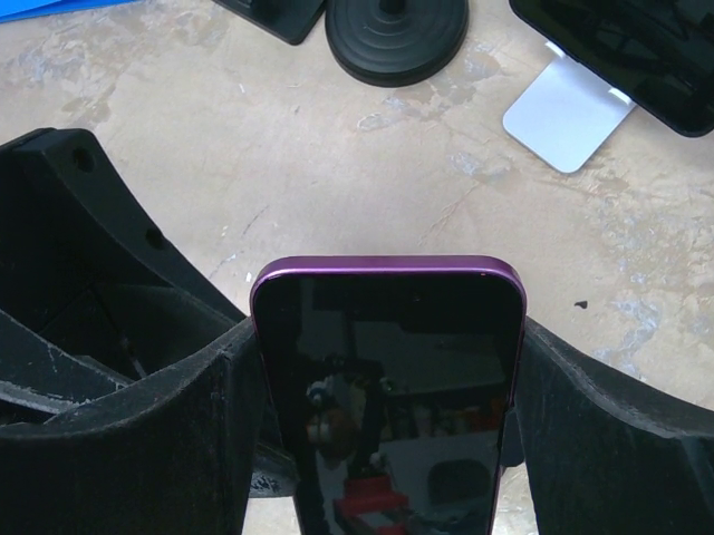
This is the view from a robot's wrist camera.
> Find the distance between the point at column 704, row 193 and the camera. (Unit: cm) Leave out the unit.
30.8
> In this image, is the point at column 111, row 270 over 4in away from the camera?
yep
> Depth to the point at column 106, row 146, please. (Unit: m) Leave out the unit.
0.426
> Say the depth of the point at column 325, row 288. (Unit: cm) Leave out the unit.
12.6
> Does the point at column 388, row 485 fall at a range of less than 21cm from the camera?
yep
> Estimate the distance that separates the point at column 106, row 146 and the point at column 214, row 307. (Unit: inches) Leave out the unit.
12.8
